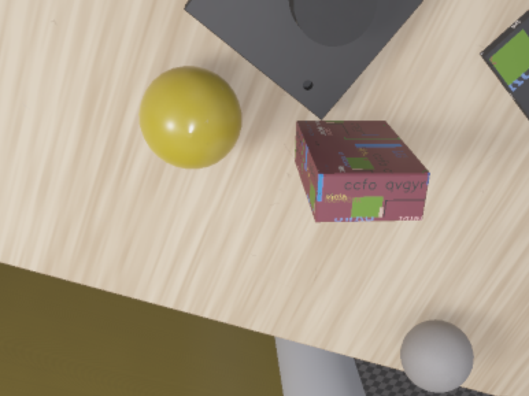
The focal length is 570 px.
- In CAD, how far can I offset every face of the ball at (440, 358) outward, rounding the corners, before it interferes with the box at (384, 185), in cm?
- 10.4 cm
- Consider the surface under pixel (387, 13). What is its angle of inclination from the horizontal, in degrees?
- 0 deg
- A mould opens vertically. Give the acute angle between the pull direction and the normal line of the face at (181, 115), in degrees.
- 22 deg
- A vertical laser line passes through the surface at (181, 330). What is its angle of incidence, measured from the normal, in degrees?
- 90 deg
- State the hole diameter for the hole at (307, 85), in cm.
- 0.5 cm
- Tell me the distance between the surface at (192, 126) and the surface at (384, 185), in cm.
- 8.2 cm
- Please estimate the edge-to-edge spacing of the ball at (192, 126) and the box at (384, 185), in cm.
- 2.9 cm
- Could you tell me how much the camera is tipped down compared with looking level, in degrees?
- 64 deg
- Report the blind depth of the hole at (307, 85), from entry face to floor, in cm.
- 0.6 cm
